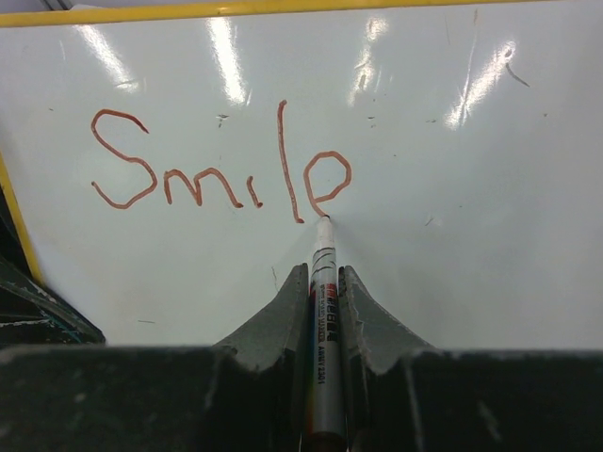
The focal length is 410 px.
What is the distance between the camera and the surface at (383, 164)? I'd say 0.193 meters.
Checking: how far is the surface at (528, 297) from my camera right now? Estimated at 0.198 meters.
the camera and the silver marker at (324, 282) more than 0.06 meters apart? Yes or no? yes
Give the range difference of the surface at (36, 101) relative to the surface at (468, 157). By about 0.038 meters.
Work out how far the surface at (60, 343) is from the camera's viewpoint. About 0.263 meters from the camera.
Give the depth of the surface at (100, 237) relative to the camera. I'd say 0.245 meters.
